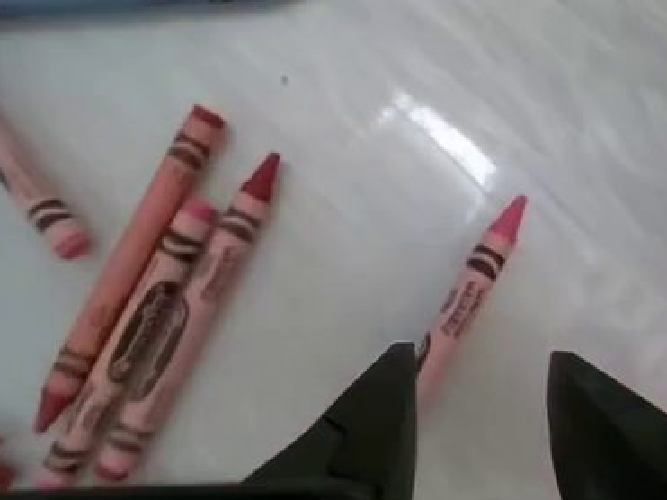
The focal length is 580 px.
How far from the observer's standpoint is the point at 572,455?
0.082 metres

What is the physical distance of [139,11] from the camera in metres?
0.159

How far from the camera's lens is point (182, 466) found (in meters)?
0.144

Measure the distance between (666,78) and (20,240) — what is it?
0.163 metres

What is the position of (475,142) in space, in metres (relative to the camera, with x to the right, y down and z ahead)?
(0.034, -0.026, 0.138)

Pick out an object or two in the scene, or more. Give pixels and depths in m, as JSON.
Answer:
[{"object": "pink crayon", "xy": [464, 299], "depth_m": 0.131}]

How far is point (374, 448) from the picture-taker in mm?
66

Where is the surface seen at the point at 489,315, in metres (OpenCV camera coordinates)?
(0.037, 0.015, 0.133)

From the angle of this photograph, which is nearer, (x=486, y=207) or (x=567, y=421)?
(x=567, y=421)

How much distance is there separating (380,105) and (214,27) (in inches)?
1.84

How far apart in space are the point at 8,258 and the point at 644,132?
0.519 ft

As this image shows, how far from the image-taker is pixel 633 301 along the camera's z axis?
125mm

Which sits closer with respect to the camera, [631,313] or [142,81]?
[631,313]

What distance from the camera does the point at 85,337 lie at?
150mm

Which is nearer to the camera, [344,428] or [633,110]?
[344,428]

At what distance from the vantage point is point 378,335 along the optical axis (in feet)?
0.448

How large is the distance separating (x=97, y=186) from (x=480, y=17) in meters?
0.103

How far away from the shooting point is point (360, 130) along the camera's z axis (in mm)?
144
